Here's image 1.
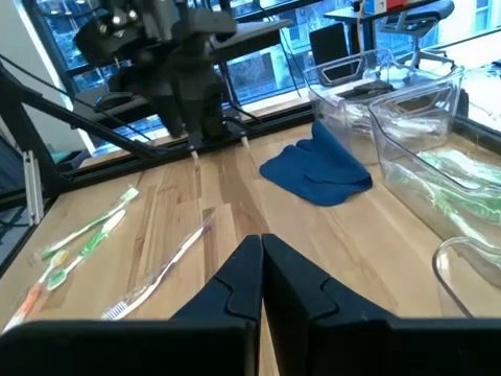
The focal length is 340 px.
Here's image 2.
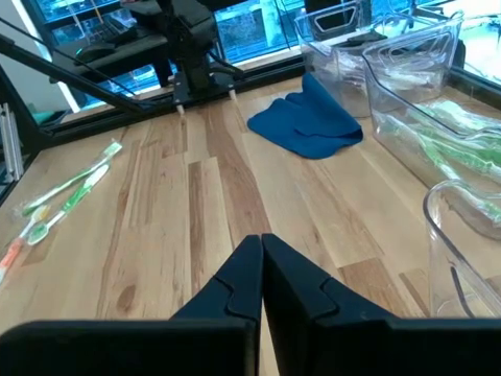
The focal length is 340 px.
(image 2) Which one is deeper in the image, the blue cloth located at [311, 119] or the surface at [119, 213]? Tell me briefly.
The blue cloth located at [311, 119] is the more distant one.
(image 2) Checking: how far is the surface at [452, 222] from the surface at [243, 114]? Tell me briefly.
It comes to 37.8 cm.
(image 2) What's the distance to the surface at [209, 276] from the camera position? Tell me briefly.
About 32.2 cm.
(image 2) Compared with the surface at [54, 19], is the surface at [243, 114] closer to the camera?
yes
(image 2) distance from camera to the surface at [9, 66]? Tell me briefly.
About 60.2 cm from the camera.
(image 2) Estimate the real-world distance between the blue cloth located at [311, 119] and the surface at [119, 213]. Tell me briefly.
It's about 30.6 cm.
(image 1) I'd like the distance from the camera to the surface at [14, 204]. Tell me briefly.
About 69.1 cm from the camera.
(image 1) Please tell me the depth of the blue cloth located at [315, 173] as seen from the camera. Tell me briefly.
The blue cloth located at [315, 173] sits about 52.1 cm away.
